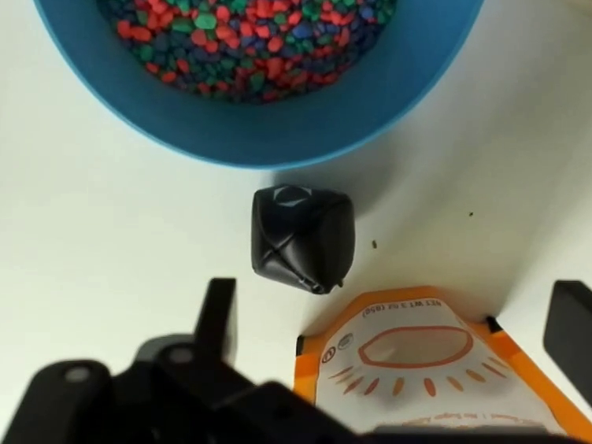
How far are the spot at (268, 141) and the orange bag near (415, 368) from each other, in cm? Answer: 12.6 cm.
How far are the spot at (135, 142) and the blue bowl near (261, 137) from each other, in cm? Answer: 8.6 cm.
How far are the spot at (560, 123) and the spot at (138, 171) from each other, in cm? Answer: 22.6 cm.
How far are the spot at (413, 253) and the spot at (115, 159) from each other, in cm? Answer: 17.7 cm.
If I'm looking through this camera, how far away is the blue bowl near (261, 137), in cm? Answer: 26.1 cm.
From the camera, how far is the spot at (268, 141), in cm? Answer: 25.9 cm.
